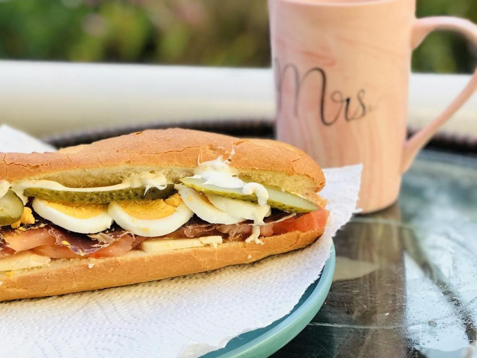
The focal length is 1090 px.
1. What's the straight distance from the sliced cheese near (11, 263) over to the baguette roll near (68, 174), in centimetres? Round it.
5
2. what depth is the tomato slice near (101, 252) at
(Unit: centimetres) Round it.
53
